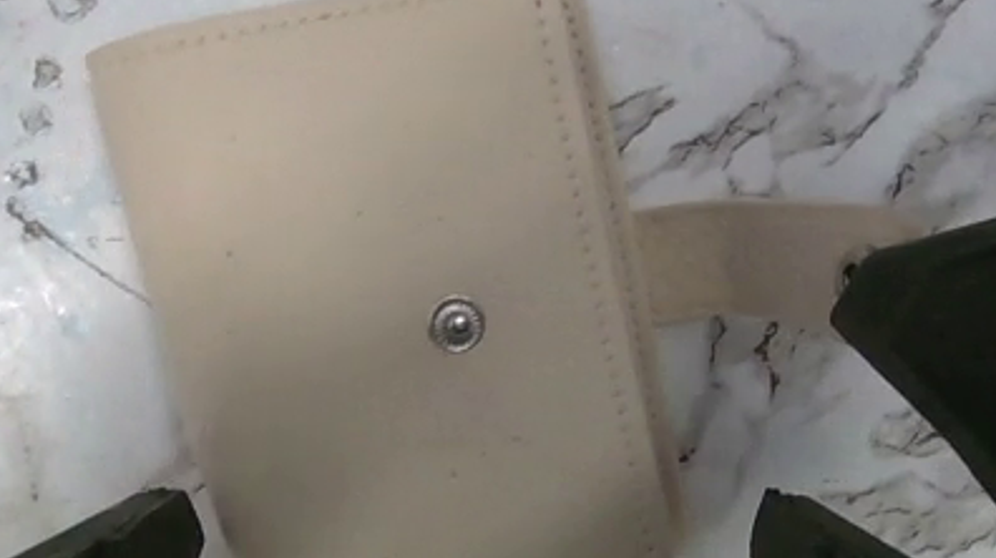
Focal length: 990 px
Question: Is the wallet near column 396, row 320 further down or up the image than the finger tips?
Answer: The wallet near column 396, row 320 is further up in the image.

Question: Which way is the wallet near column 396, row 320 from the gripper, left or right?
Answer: My answer: left.

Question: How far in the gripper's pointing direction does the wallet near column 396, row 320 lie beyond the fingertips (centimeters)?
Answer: 2.6 centimetres along the approach axis.

